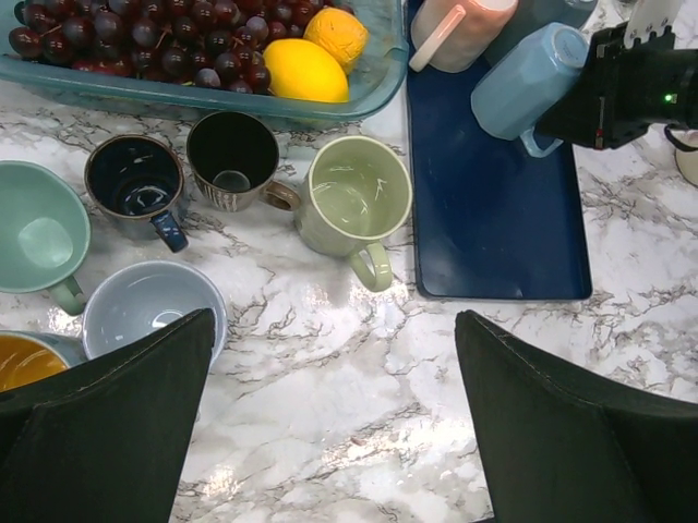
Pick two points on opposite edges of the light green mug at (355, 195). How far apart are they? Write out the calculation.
Real span ≈ 10.7 cm
Edge pixels: (339, 258), (371, 138)
Span in pixels = √((371 - 339)² + (258 - 138)²) = 124 px
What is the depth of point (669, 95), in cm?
32.8
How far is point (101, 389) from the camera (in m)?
0.083
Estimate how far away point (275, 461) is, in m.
0.366
